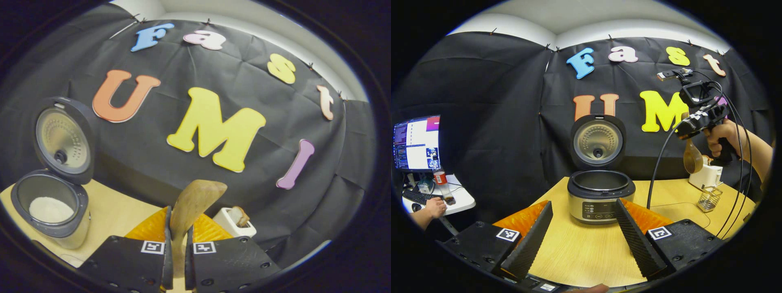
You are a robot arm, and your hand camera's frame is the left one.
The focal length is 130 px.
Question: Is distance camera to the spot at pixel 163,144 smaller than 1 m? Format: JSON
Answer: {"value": true}

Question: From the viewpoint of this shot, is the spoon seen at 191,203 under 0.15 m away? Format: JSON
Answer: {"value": true}

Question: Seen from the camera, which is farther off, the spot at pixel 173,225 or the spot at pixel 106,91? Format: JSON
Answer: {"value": "spot at pixel 106,91"}

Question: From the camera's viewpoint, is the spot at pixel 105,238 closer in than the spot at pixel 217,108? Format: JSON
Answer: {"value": true}

